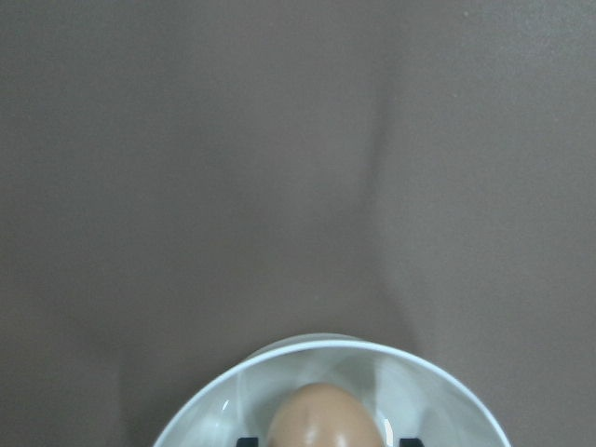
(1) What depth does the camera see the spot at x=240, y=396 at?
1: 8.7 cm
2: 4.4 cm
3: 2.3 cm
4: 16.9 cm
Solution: 4
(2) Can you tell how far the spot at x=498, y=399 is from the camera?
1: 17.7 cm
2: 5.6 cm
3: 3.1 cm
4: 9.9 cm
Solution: 1
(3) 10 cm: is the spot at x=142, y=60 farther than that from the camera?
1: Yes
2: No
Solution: 1
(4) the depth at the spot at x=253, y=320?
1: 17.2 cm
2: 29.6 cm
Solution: 1
